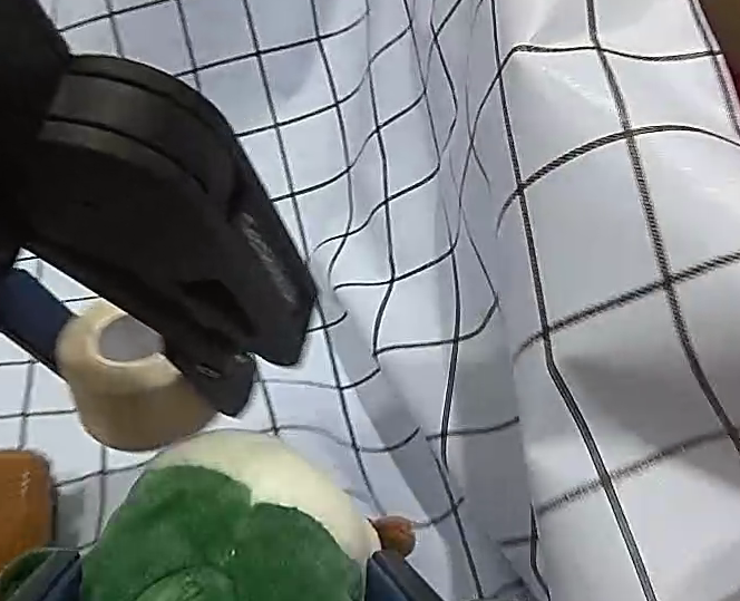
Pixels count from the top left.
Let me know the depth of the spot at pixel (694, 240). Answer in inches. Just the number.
7.0
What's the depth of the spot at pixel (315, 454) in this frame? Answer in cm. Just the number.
30.1
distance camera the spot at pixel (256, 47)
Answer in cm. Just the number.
41.9
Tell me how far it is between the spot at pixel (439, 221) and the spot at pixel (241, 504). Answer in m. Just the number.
0.231
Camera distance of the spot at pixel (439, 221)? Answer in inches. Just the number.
13.3
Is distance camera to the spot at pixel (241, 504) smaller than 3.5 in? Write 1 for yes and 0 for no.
0
